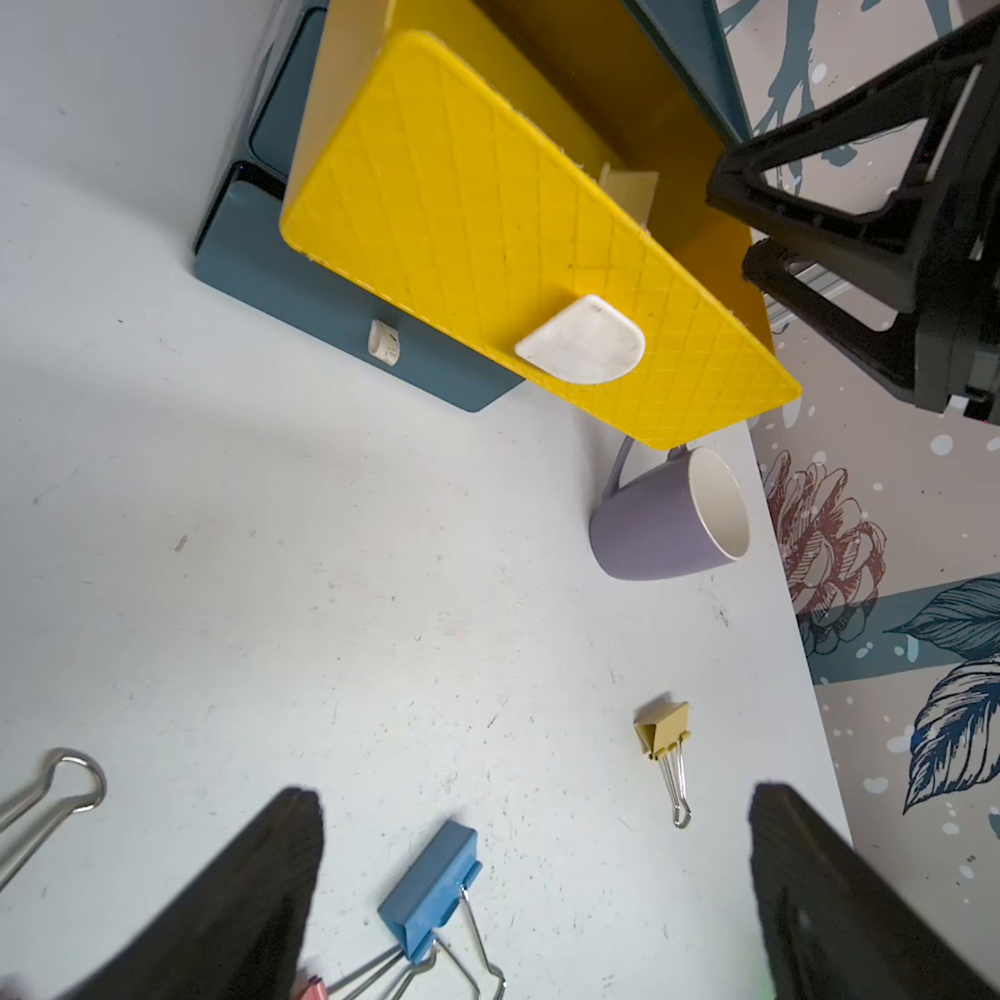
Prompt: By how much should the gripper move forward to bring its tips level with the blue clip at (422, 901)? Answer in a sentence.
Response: I'd say 86 mm.

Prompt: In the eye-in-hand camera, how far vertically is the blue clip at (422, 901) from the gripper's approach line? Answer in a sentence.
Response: That's 184 mm down, gripper frame.

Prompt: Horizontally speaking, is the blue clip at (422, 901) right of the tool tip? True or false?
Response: False.

